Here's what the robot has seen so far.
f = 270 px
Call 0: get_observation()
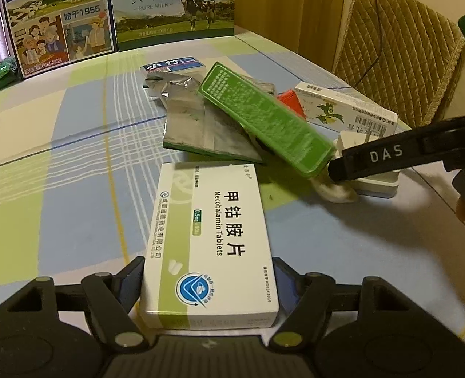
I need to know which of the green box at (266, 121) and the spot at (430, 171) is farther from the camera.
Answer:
spot at (430, 171)
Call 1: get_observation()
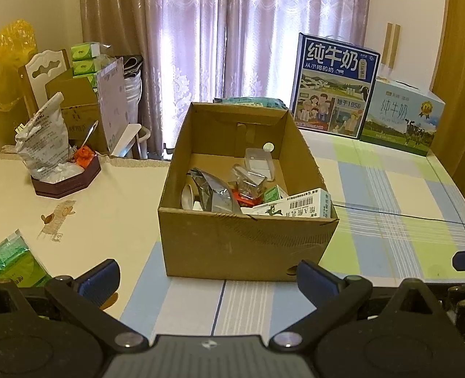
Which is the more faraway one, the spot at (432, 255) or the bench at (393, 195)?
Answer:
bench at (393, 195)
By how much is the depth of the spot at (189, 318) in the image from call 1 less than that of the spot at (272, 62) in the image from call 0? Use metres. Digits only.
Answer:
0.130
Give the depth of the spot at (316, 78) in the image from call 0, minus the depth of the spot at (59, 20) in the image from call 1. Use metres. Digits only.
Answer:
-0.925
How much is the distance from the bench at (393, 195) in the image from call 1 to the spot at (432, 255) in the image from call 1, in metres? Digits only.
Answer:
0.184
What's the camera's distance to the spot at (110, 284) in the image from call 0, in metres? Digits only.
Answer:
0.095
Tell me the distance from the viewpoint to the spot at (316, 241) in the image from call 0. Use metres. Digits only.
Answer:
0.189
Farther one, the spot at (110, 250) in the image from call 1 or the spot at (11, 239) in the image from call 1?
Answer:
spot at (110, 250) in the image from call 1
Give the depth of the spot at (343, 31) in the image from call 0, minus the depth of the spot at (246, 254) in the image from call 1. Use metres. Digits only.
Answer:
0.507
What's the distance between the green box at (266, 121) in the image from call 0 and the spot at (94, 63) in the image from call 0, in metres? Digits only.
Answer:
0.438
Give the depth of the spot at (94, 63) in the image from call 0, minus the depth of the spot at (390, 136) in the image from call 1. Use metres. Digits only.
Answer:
-0.297
